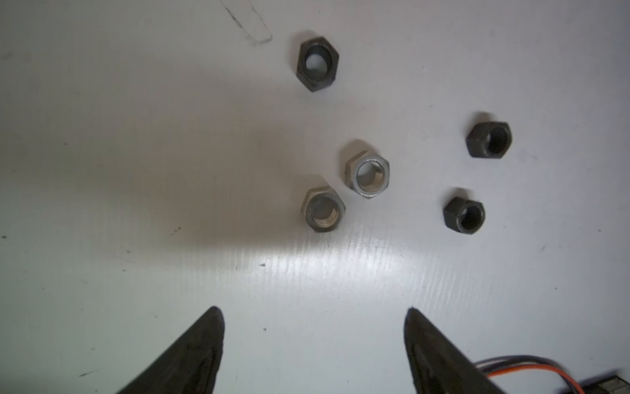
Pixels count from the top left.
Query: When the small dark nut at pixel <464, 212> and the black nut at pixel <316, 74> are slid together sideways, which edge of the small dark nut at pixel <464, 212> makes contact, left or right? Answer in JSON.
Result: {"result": "left"}
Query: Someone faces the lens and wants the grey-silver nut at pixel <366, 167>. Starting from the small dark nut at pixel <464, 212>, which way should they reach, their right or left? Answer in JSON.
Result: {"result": "right"}
